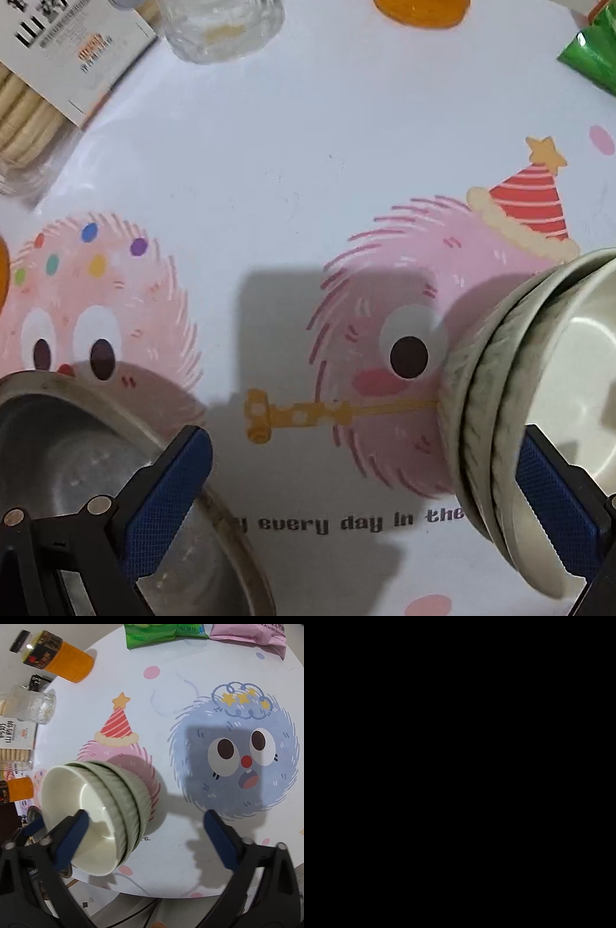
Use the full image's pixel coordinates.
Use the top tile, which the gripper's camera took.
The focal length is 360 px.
Input: distance from the cartoon-print tablecloth at column 301, row 148 to the steel bowl at column 67, row 476? (in inches) Digits only.
Output: 9.0
Input: what depth is the spot at pixel column 120, row 224 at
(in inches) Digits only.
Output: 6.9
Input: How far does the spot at pixel column 400, row 472 lie from the point of view of this shot? (in inches) Digits only.
Output: 6.2
Input: Can you tell how far the cartoon-print tablecloth at column 301, row 148 is from the camera? (in inches) Digits only.
Output: 6.8
Input: Estimate depth: the steel bowl at column 67, row 476. (in inches) Digits only.
Output: 6.4
Input: farther from camera: the spot at pixel column 448, row 572 or the spot at pixel column 573, row 488?
Output: spot at pixel column 448, row 572
